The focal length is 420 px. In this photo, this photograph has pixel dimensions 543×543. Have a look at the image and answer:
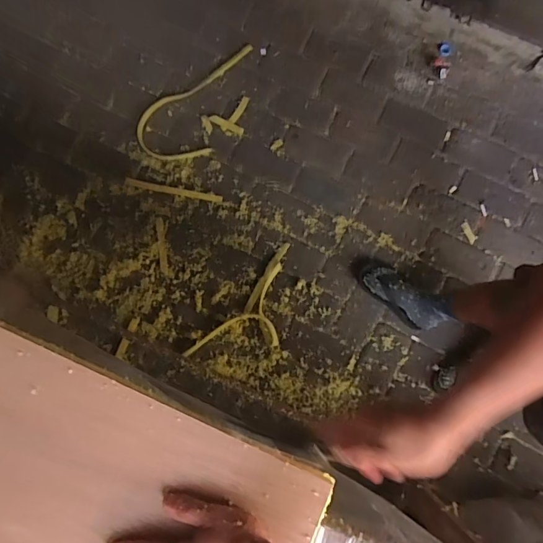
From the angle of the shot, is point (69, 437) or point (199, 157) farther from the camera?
point (199, 157)

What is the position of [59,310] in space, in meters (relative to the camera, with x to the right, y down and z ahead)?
(-0.595, 0.110, 1.177)

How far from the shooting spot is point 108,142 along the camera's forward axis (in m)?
1.30

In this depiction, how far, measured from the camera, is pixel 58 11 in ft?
4.52

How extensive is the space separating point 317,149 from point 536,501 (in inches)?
44.23

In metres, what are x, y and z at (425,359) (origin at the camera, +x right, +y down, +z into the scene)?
(0.434, 0.249, 1.185)

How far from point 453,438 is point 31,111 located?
1407 millimetres

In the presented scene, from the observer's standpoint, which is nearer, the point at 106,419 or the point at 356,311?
the point at 106,419

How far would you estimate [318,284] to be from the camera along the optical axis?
1.22m

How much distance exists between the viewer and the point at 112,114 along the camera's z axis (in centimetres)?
128.8

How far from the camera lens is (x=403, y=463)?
38.3 cm

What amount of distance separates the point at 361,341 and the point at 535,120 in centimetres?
85.6

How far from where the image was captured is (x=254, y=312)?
119.0 centimetres

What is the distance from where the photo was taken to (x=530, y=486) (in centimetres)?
109.3

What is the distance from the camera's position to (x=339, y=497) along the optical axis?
49.8 centimetres

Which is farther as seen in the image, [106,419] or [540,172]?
[540,172]

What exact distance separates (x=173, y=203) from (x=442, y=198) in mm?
809

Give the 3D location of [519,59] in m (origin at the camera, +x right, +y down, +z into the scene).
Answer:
(0.697, -0.597, 1.182)

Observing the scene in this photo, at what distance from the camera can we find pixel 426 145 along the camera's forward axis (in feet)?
4.11

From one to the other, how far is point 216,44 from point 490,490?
1.50 meters

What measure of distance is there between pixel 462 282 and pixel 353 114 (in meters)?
0.60
